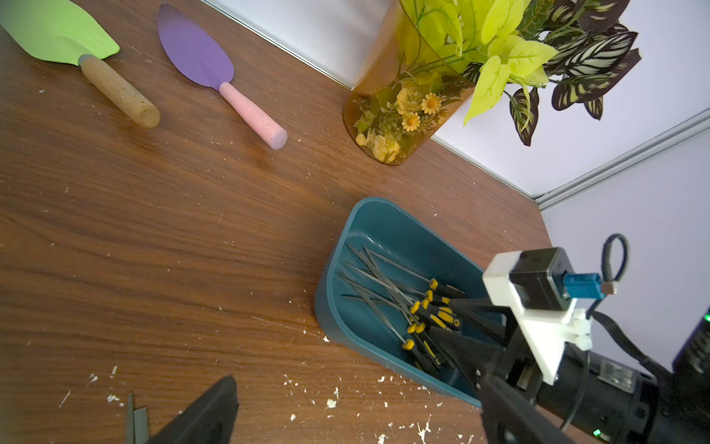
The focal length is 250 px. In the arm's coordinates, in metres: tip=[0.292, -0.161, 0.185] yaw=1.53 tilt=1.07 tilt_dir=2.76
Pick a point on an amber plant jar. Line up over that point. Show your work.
Amber plant jar: at (410, 91)
Going straight down, the gripper lands at: (256, 388)
Error right in the image ≈ 0.112 m
Error up in the image ≈ 0.323 m
Image right, in the arm's axes = (cos(yaw), sin(yaw)) = (cos(1.53), sin(1.53)) = (0.041, 0.999)
Image up, in the arm's axes = (-sin(yaw), cos(yaw)) = (-0.999, 0.041)
Move = error right · image right + error up · image up = 0.112 · (0.041, 0.999) + 0.323 · (-0.999, 0.041) = (-0.318, 0.125) m
New position = tip + move = (0.292, -0.161) + (-0.318, 0.125) = (-0.026, -0.036) m
Length of the move = √((-0.318)² + 0.125²) = 0.342 m
Lined up already (within 0.02 m)? 0.342 ≥ 0.02, so no
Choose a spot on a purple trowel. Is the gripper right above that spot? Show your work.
Purple trowel: at (198, 57)
Going straight down, the gripper lands at: (256, 388)
Error right in the image ≈ -0.137 m
Error up in the image ≈ 0.340 m
Image right, in the arm's axes = (cos(yaw), sin(yaw)) = (cos(1.53), sin(1.53)) = (0.041, 0.999)
Image up, in the arm's axes = (-sin(yaw), cos(yaw)) = (-0.999, 0.041)
Move = error right · image right + error up · image up = -0.137 · (0.041, 0.999) + 0.340 · (-0.999, 0.041) = (-0.345, -0.123) m
New position = tip + move = (0.292, -0.161) + (-0.345, -0.123) = (-0.053, -0.284) m
Length of the move = √((-0.345)² + (-0.123)²) = 0.366 m
Lined up (within 0.02 m)? 0.366 ≥ 0.02, so no
